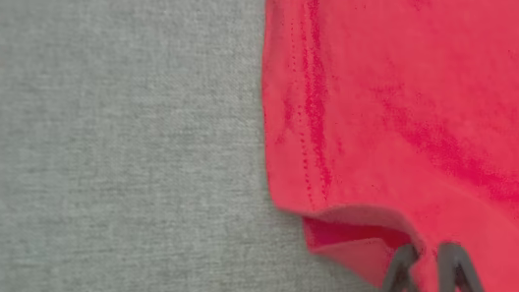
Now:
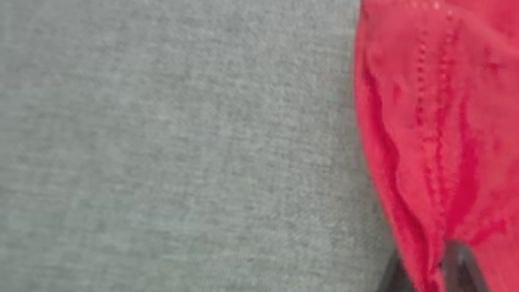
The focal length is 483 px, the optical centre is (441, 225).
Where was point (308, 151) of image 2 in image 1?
[220, 51]
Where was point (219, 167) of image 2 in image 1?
[167, 65]
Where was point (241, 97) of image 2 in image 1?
[171, 22]
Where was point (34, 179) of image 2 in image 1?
[56, 82]
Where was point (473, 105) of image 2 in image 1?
[318, 12]
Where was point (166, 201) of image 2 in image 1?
[139, 87]
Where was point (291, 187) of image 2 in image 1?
[213, 72]
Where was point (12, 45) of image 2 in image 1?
[13, 3]
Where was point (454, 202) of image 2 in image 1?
[313, 70]
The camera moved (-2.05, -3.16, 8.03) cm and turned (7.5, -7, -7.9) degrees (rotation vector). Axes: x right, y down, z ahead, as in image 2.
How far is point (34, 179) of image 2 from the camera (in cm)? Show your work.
Match in image 1: (56, 82)
Lens distortion: too large to triangulate
Estimated depth ≈ 9.0 cm
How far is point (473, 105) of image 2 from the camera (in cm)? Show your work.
Match in image 1: (318, 12)
Lens distortion: small
Without the rotation = (318, 12) rotated by (-7.5, 7, 7.9) degrees = (407, 77)
Disparity in x = 407 - 473 = -66 px
Pixels from centre = 407 - 441 = -34 px
Depth = (focal length * move right - pixels from centre * move ahead) / disparity = (483 * (-2.05) - (-34) * 8.03) / (-66) = (-990.15 - (-273.02)) / (-66) = -717.13 / (-66) = 10.9 cm
